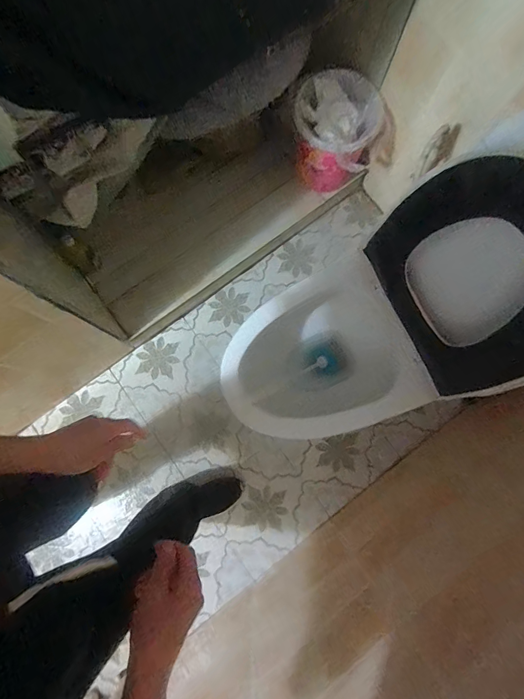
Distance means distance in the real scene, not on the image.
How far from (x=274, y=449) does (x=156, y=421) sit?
0.386 metres

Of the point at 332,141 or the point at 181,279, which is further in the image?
the point at 181,279

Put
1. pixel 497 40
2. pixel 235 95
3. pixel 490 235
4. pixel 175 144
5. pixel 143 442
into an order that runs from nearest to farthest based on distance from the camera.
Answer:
pixel 490 235 < pixel 497 40 < pixel 235 95 < pixel 175 144 < pixel 143 442

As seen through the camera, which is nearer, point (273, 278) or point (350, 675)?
point (350, 675)

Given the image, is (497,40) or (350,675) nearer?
(350,675)

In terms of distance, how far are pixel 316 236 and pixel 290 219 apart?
118 millimetres

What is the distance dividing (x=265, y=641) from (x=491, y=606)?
0.496 m

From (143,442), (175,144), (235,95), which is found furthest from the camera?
(143,442)

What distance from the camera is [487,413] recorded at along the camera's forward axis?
1050 millimetres

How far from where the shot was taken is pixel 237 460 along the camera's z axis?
3.799 ft

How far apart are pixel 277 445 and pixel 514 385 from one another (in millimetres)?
728

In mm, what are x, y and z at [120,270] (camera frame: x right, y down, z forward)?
(-432, -242, 1125)

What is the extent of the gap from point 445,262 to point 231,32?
0.683 meters

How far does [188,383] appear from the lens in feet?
3.876

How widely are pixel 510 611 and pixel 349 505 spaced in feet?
2.153

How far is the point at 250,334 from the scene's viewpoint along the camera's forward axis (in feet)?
2.727

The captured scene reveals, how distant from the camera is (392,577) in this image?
27.26 inches

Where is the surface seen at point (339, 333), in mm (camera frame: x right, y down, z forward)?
(198, -42, 939)

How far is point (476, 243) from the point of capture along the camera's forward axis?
543 millimetres

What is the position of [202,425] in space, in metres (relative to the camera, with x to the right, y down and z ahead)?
(-0.189, 0.240, 1.169)

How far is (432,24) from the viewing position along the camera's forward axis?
0.787 m

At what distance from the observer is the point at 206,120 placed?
981mm

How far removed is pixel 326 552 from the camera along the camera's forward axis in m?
0.957
